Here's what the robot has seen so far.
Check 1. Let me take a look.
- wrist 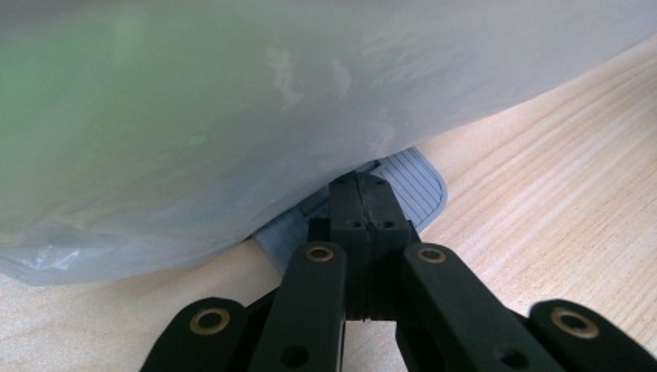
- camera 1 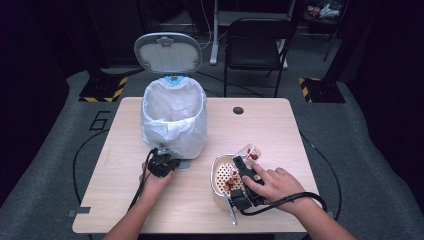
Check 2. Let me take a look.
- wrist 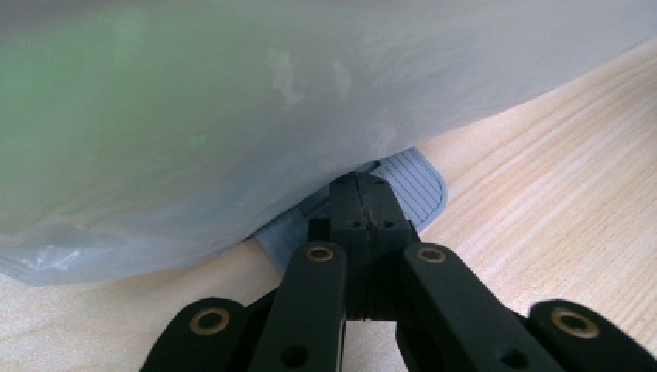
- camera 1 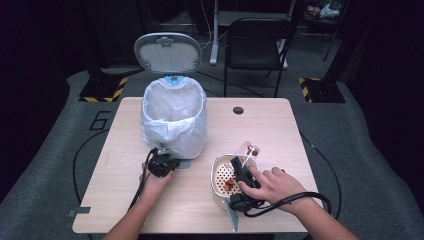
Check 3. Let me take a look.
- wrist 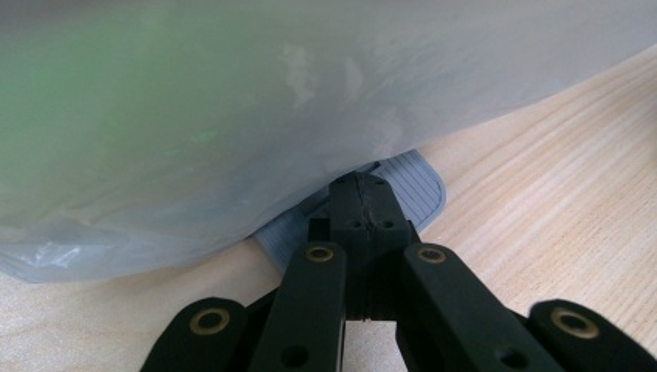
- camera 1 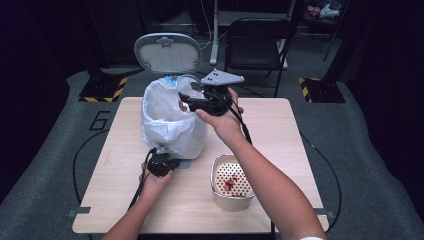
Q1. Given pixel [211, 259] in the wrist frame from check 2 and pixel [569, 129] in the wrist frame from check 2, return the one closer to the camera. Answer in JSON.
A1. {"estimate": "pixel [211, 259] in the wrist frame from check 2"}

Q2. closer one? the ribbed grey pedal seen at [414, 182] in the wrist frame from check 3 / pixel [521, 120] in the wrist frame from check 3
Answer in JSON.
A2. {"estimate": "ribbed grey pedal seen at [414, 182] in the wrist frame from check 3"}

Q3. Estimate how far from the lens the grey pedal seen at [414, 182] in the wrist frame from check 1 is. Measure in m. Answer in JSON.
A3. {"estimate_m": 0.114}

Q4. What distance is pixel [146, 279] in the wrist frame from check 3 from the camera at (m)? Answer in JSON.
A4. {"estimate_m": 0.103}

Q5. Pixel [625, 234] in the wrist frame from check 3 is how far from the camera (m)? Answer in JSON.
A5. {"estimate_m": 0.134}

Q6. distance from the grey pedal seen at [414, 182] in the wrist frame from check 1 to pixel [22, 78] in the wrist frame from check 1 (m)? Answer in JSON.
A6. {"estimate_m": 0.136}

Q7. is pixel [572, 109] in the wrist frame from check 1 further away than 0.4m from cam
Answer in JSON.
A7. {"estimate": false}

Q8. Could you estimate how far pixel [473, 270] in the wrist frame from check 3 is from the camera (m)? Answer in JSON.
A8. {"estimate_m": 0.120}

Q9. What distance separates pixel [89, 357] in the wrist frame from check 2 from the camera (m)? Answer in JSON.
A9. {"estimate_m": 0.094}

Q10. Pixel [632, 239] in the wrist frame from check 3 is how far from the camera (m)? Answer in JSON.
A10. {"estimate_m": 0.134}

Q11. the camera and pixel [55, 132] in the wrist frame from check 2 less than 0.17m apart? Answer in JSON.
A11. {"estimate": true}

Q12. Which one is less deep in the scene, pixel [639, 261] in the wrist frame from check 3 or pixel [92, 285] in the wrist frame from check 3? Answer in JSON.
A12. {"estimate": "pixel [92, 285] in the wrist frame from check 3"}

